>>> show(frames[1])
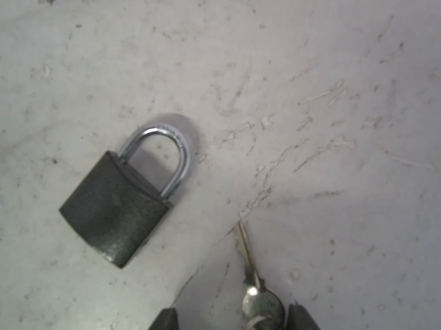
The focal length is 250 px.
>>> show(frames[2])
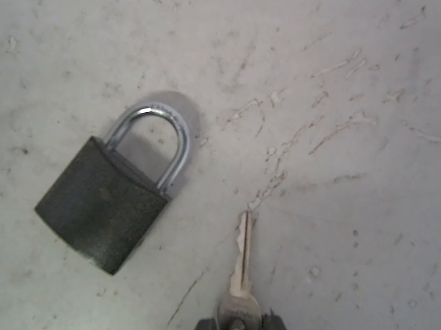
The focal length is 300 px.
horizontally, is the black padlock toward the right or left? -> left
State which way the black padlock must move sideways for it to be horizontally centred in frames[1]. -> right
